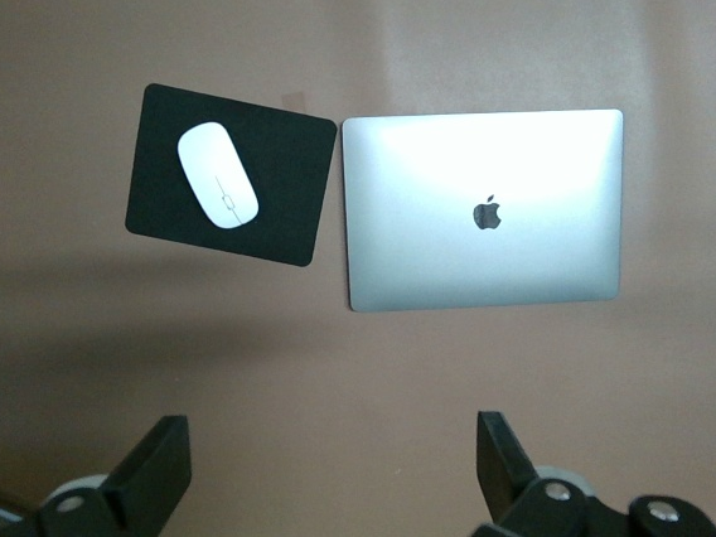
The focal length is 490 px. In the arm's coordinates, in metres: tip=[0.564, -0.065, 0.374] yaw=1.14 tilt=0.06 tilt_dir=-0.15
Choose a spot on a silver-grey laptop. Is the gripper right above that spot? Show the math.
Silver-grey laptop: pixel (483, 211)
Where the gripper would land: (351, 246)
Offset right in the image ≈ 0.145 m
Offset up in the image ≈ 0.036 m
Image right, in the arm's axes = (cos(yaw), sin(yaw)) = (cos(1.14), sin(1.14)) = (0.418, 0.909)
Image up, in the arm's axes = (-sin(yaw), cos(yaw)) = (-0.909, 0.418)
Move = offset right × image right + offset up × image up = 0.145 × (0.418, 0.909) + 0.036 × (-0.909, 0.418) = (0.028, 0.147) m
New position = tip + move = (0.564, -0.065) + (0.028, 0.147) = (0.592, 0.082) m
Length of the move = √(0.028² + 0.147²) = 0.150 m
Lined up (within 0.02 m)? 0.150 ≥ 0.02, so no
